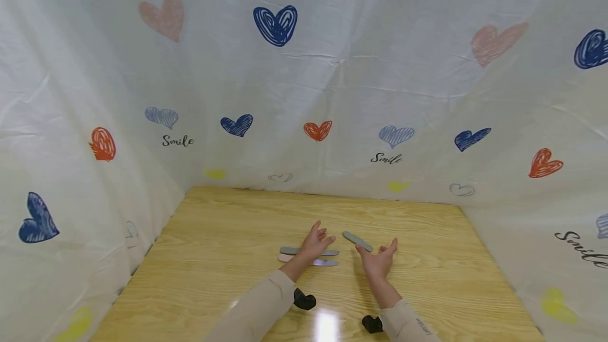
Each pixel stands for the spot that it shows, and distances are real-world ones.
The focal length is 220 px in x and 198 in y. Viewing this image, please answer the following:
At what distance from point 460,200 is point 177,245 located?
3.206 feet

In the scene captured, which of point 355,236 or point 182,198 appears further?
point 182,198

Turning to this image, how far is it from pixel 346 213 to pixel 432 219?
0.313 metres

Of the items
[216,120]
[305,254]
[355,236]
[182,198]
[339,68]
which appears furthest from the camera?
[182,198]

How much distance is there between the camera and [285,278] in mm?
454

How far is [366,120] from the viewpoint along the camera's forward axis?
53.8 centimetres

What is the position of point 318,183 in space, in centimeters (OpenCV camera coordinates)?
(4.1, 4.8, 76.8)

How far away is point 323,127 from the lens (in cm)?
55.6

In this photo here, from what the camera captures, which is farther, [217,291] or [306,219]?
[306,219]

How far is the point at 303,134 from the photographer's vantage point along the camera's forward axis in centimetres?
57.9

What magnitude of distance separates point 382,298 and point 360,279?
0.394 feet

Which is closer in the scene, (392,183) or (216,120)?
(216,120)

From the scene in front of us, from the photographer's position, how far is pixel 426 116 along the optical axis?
0.519m

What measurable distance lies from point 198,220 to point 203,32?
56.4 centimetres

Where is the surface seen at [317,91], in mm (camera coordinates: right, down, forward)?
(24, -190, 473)

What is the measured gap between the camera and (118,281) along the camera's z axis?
51.8cm

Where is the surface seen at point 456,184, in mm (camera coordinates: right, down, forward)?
(530, 53, 778)

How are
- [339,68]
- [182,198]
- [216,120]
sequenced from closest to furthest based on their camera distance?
1. [339,68]
2. [216,120]
3. [182,198]

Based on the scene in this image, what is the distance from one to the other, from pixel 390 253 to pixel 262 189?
0.489 m

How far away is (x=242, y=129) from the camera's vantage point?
0.585 metres

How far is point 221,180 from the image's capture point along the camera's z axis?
799 millimetres

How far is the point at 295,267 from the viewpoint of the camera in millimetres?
504

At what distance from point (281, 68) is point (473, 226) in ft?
2.760
